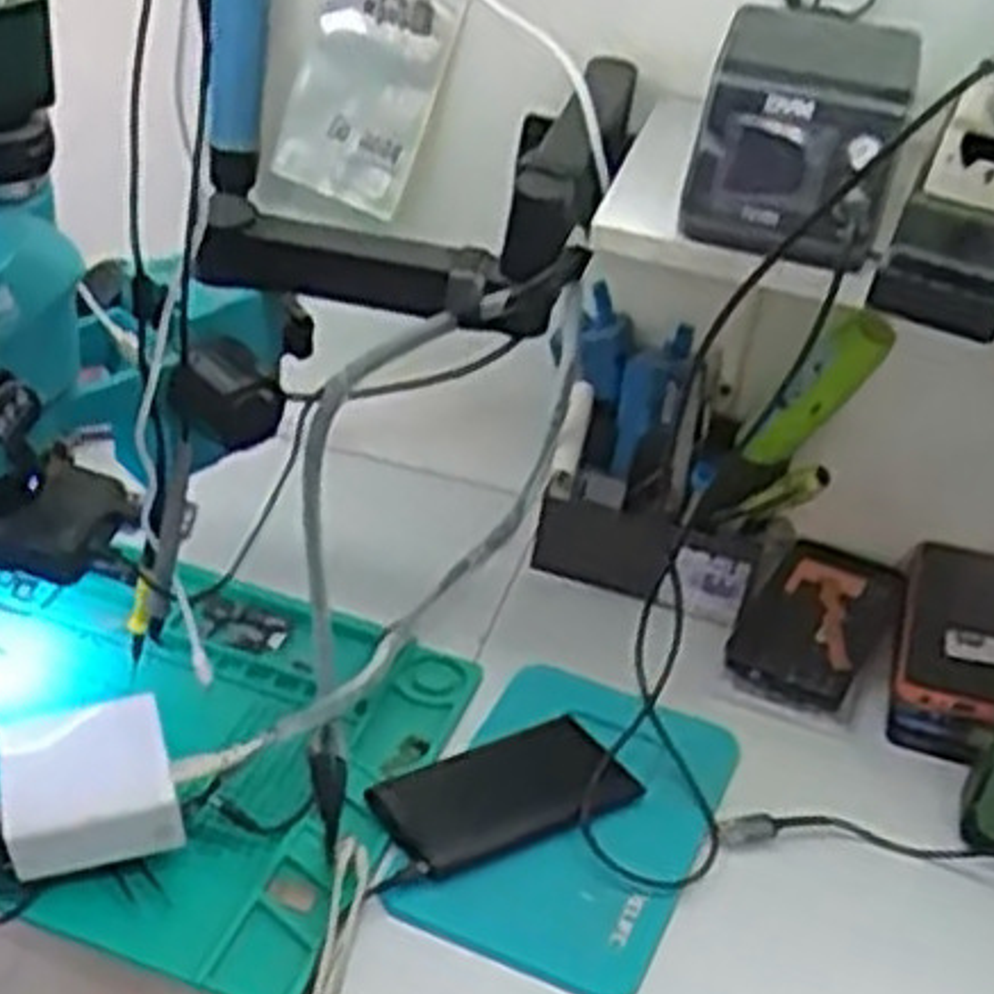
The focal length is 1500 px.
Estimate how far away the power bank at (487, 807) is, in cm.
81.0
